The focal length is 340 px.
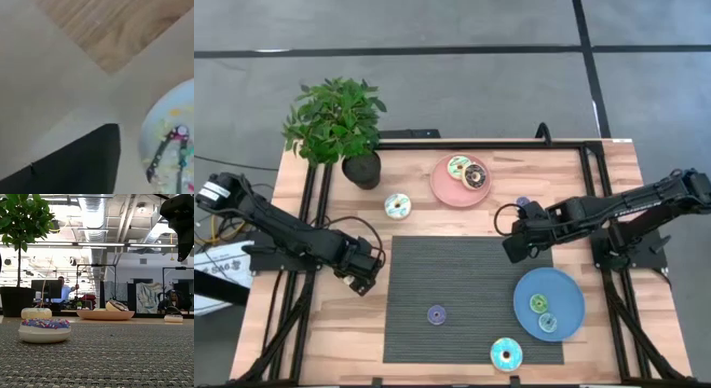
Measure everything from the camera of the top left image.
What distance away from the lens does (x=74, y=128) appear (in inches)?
5.29

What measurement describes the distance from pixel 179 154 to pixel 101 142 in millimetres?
29

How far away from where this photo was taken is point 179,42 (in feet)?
0.35

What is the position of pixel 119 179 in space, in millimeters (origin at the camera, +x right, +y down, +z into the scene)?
(9, 33, 142)

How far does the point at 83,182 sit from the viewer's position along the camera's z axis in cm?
8.2

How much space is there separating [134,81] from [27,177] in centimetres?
5.3

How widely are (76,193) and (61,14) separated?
58mm

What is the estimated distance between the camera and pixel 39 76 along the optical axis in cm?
12.7

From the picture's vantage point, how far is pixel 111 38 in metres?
0.11

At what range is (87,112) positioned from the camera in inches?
5.09

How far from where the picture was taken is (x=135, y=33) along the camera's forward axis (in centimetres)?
10.9

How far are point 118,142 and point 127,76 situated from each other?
0.02m

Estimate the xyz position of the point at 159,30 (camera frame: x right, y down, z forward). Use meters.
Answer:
(0.019, -0.021, 0.106)

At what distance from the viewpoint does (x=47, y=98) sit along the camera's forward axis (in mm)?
131

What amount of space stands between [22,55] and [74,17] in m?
0.02

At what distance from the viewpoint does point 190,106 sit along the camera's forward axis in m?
0.10

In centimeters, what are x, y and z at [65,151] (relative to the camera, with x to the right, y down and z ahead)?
(-0.7, 1.3, 8.9)

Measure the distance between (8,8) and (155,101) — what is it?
5.5 centimetres
